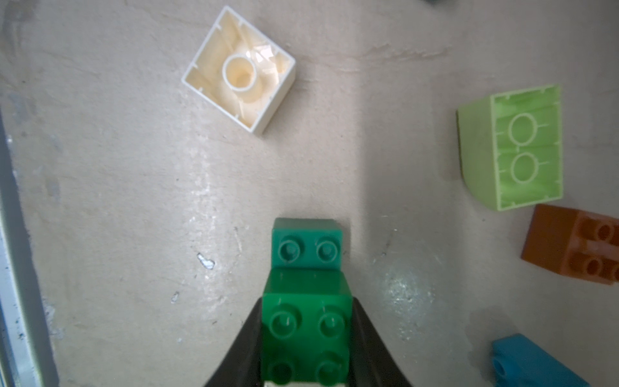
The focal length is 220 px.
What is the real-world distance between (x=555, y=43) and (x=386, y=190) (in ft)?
0.379

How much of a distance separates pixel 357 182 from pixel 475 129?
0.059 m

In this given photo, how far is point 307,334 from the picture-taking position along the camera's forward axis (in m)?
0.077

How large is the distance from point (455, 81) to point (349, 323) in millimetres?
121

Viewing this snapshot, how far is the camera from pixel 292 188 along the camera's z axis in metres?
0.112

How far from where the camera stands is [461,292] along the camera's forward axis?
0.126 metres

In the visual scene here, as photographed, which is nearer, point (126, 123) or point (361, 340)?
point (361, 340)

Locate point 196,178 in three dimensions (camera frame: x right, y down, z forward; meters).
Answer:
(-0.054, -0.006, 0.107)

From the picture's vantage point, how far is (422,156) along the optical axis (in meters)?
0.116

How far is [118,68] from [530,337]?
0.867 feet

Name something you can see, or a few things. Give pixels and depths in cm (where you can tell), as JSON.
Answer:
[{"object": "darker green studded brick", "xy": [306, 244], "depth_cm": 9.4}, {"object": "light blue brick", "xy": [532, 365], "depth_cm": 11.4}, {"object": "cream square brick", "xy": [239, 72], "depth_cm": 8.9}, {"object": "lime oblong brick", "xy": [515, 147], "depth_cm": 10.0}, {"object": "brown studded brick", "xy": [570, 248]}, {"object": "bright green four-stud plastic brick", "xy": [306, 338], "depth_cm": 7.7}]

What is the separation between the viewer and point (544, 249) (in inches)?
4.55

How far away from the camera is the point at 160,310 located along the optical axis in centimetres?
11.3

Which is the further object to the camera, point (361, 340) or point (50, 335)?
point (50, 335)

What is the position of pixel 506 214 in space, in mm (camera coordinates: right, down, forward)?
(113, 12, 123)

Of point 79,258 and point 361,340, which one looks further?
point 79,258

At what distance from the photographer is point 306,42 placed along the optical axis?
10.5 centimetres

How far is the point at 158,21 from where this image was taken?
9.9cm
